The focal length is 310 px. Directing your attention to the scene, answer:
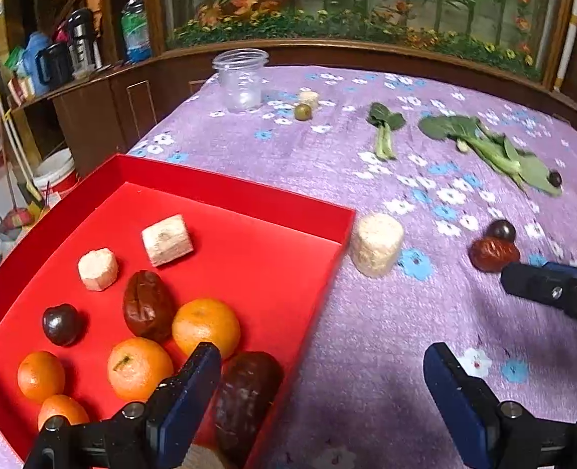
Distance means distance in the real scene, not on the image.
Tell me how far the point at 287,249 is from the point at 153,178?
0.146m

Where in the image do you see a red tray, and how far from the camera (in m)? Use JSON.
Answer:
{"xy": [249, 246], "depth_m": 0.222}

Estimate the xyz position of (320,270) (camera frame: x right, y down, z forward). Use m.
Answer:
(0.021, 0.024, 0.206)

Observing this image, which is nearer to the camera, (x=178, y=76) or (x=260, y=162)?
(x=260, y=162)

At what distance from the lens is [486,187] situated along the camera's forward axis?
11.00 inches

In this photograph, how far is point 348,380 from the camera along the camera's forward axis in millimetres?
152

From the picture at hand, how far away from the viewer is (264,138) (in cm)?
35.8

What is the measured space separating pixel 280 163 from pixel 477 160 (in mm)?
238

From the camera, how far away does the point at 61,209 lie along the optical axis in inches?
8.53

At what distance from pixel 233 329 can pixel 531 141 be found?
1.818 ft

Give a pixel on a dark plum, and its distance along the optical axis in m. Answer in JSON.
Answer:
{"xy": [62, 324], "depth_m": 0.150}

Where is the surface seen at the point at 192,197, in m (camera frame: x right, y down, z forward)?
(-0.083, -0.033, 0.257)

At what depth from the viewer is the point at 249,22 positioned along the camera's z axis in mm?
1080

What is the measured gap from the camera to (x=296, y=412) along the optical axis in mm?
141

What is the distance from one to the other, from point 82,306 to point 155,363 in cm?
9.7

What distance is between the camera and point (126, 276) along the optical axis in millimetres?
201

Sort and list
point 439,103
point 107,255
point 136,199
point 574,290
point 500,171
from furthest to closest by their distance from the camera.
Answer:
point 439,103 > point 500,171 > point 136,199 > point 107,255 > point 574,290

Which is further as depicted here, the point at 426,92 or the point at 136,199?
the point at 426,92

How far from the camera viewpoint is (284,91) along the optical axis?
1.625 ft
